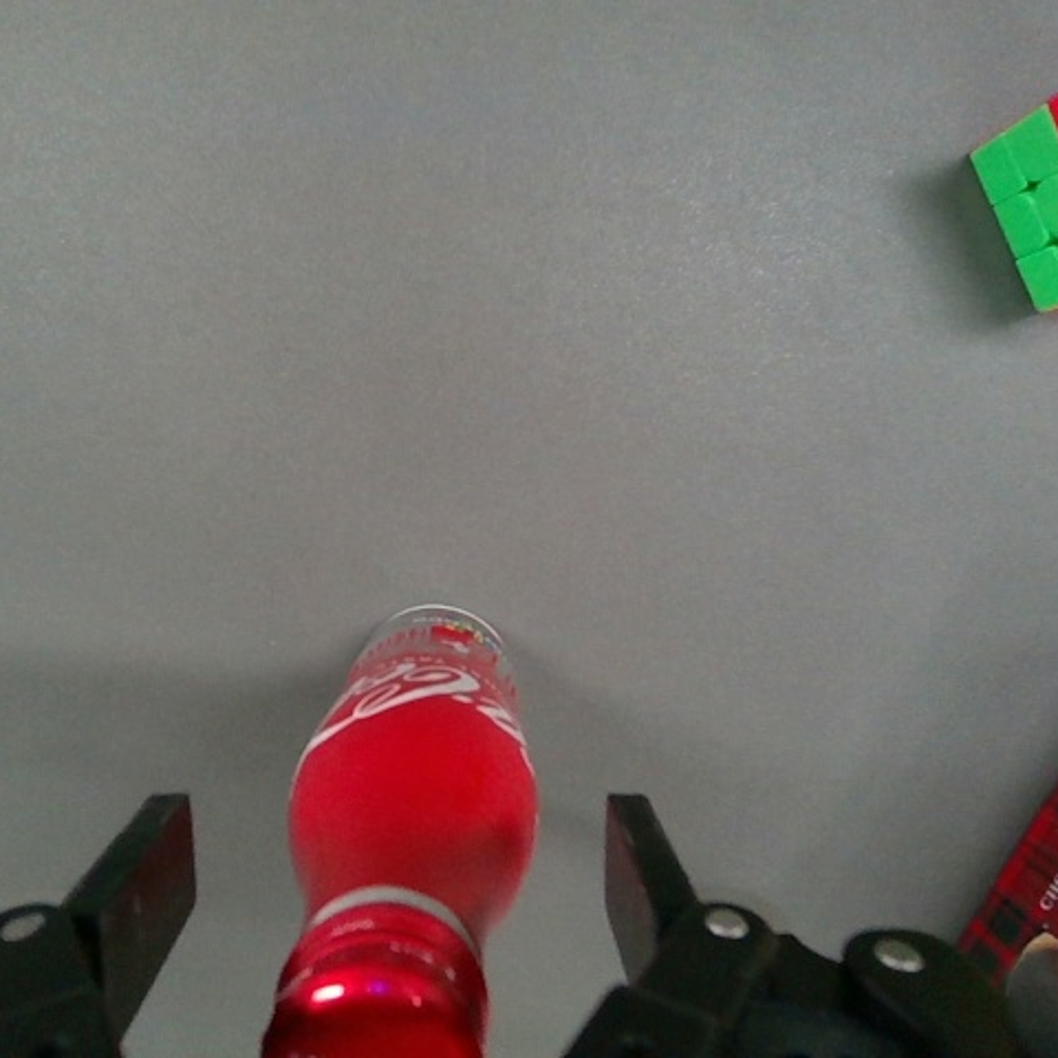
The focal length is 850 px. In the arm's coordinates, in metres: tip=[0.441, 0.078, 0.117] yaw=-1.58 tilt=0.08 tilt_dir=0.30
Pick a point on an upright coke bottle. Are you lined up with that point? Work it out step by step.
Upright coke bottle: pixel (415, 818)
Where the gripper would land: (389, 821)
Offset right in the picture ≈ 0.005 m
Offset up in the picture ≈ 0.004 m
Picture right, in the arm's axes = (cos(yaw), sin(yaw)) = (cos(-1.58), sin(-1.58)) = (-0.009, -1.000)
Picture up, in the arm's axes = (-sin(yaw), cos(yaw)) = (1.000, -0.009)
Move = offset right × picture right + offset up × picture up = 0.005 × (-0.009, -1.000) + 0.004 × (1.000, -0.009) = (0.004, -0.005) m
New position = tip + move = (0.441, 0.078) + (0.004, -0.005) = (0.445, 0.073) m
Length of the move = √(0.004² + (-0.005)²) = 0.006 m
Lined up (within 0.02 m)? 0.006 < 0.02, so yes
